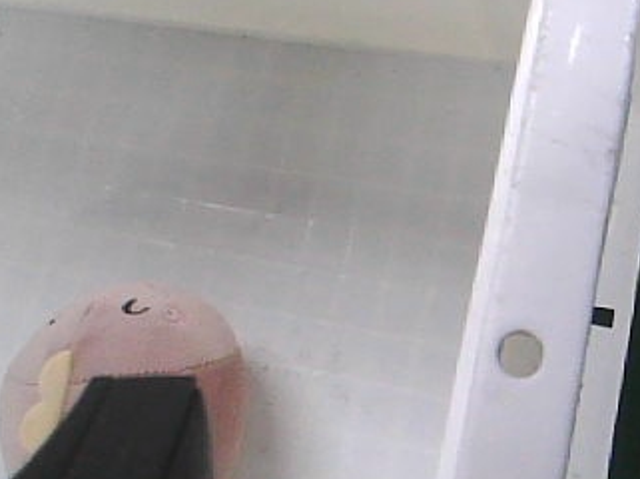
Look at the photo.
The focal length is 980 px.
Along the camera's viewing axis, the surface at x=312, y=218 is 387 mm out.
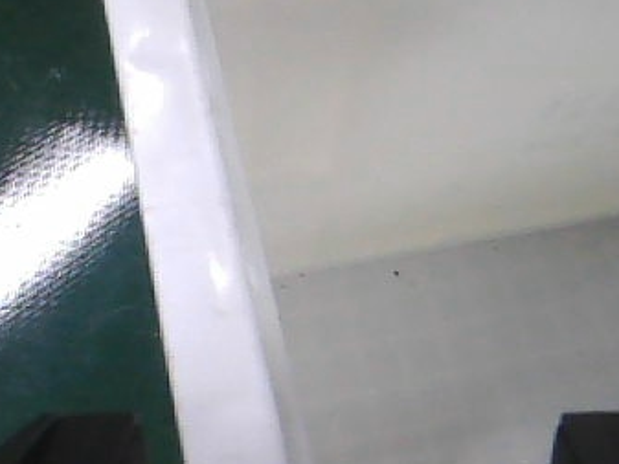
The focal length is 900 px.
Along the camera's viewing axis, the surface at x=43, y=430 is 108 mm out.
